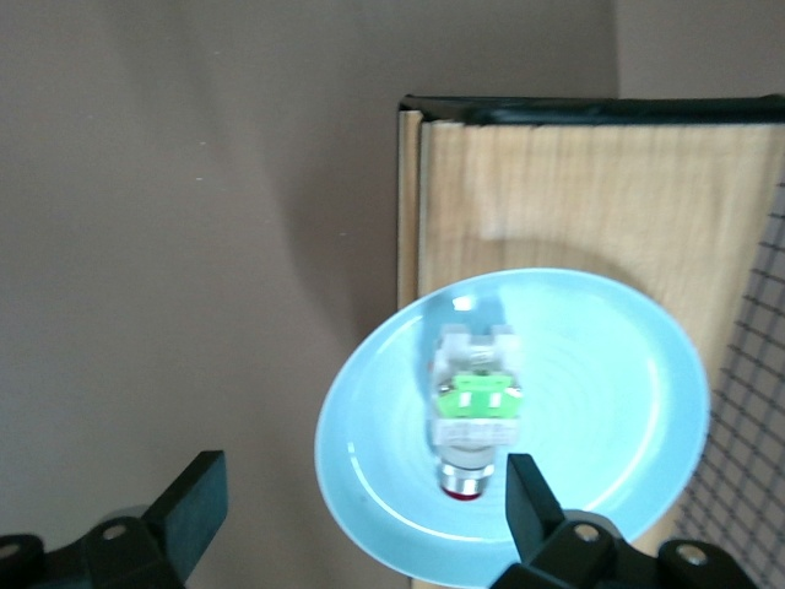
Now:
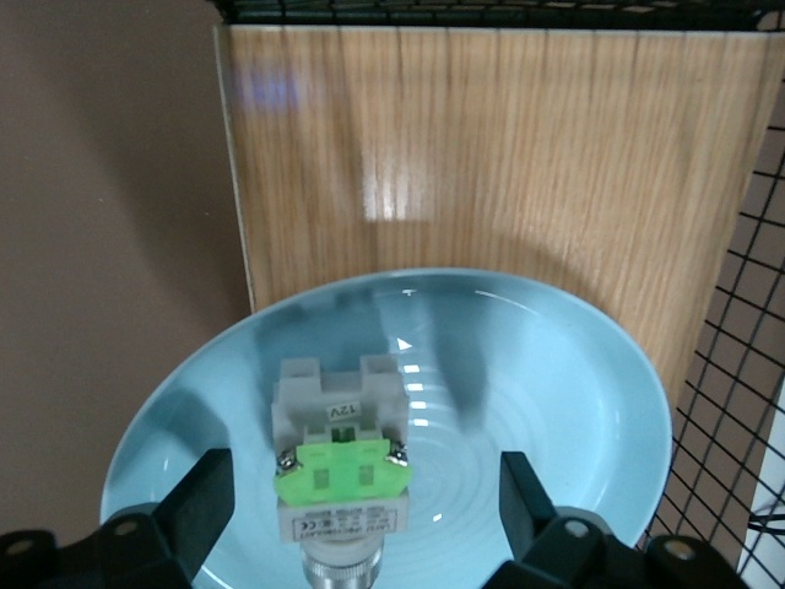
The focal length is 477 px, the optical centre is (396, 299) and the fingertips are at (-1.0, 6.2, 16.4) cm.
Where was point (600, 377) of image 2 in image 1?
[655, 355]
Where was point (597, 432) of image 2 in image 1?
[651, 399]
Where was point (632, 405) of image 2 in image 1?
[678, 378]
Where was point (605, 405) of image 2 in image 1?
[657, 377]
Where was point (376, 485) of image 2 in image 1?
[500, 408]
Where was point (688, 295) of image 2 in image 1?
[721, 300]
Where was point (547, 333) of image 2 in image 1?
[618, 320]
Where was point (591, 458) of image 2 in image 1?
[646, 420]
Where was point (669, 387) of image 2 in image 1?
[709, 372]
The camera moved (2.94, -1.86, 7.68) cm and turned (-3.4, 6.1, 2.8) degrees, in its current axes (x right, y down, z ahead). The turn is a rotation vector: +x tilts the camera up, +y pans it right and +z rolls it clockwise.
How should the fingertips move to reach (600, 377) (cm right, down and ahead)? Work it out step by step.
In image 1: (655, 355)
Lens distortion: small
With the camera's turn undone = (655, 355) rotated by (3.4, -6.1, -2.8) degrees = (593, 314)
Disparity in y = 314 − 377 = -63 px
Pixels from centre = 314 − 299 = 15 px
Depth = (focal length × move down − pixels from centre × move ahead) / disparity = (477 × (-1.86) − 15 × 7.68) / (-63) = (-887.22 − 115.2) / (-63) = -1002.42 / (-63) = 15.9 cm
Right of the camera = (x − centre x) × depth / focal length = (600 − 396) × 15.9 / 477 = 6.8 cm
Down from the camera = (y − centre y) × depth / focal length = (377 − 299) × 15.9 / 477 = 2.6 cm
From the fingertips = (right, down, depth) − fingertips = (6.8, 2.6, 15.9) − (-1.0, 6.2, 16.4) = (7.8, -3.6, -0.5) cm
Is that point where the fingertips would close? no
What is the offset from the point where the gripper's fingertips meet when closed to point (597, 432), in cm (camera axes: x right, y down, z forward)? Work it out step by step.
In image 1: (651, 399)
Lens distortion: small
With the camera's turn undone = (651, 399) rotated by (3.4, -6.1, -2.8) degrees = (591, 355)
Disparity in y = 355 − 432 = -77 px
Pixels from centre = 355 − 299 = 56 px
Depth = (focal length × move down − pixels from centre × move ahead) / disparity = (477 × (-1.86) − 56 × 7.68) / (-77) = (-887.22 − 430.08) / (-77) = -1317.3 / (-77) = 17.1 cm
Right of the camera = (x − centre x) × depth / focal length = (597 − 396) × 17.1 / 477 = 7.2 cm
Down from the camera = (y − centre y) × depth / focal length = (432 − 299) × 17.1 / 477 = 4.8 cm
From the fingertips = (right, down, depth) − fingertips = (7.2, 4.8, 17.1) − (-1.0, 6.2, 16.4) = (8.2, -1.4, 0.7) cm
Is that point where the fingertips would close? no
